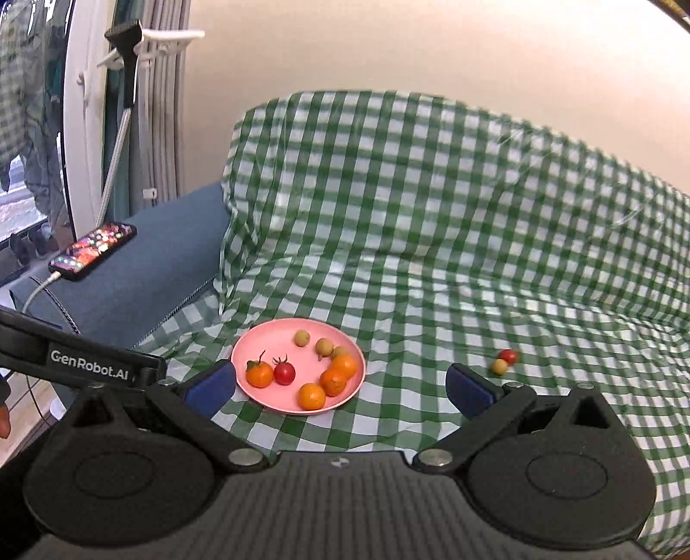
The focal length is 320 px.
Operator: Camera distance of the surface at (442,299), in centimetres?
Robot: Around 69 centimetres
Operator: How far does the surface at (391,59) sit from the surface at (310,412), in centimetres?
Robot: Around 92 centimetres
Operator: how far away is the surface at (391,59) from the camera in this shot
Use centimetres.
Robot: Around 75 centimetres
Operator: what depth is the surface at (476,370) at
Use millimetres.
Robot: Around 514 millimetres
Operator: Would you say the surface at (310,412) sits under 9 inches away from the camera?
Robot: No
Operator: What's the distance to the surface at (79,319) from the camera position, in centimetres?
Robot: Around 31 centimetres
